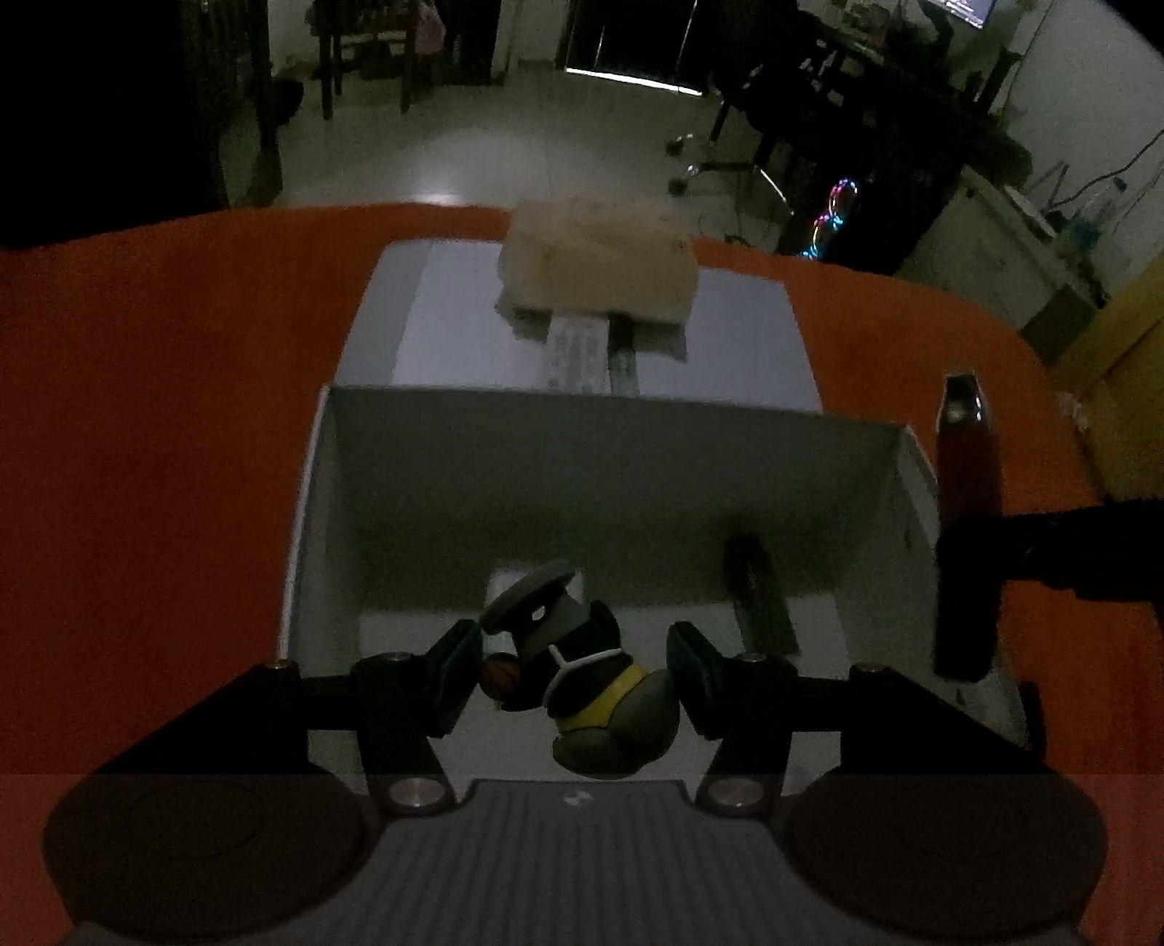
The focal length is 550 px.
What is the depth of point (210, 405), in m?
0.339
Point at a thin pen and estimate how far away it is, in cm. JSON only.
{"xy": [624, 359], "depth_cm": 40.3}
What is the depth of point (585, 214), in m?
0.365
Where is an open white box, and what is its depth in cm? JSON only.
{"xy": [604, 451], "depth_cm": 28.5}
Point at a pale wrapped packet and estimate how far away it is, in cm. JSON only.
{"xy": [601, 266], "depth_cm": 38.5}
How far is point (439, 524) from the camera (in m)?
0.317
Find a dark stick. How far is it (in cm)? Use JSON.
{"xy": [758, 590], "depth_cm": 32.8}
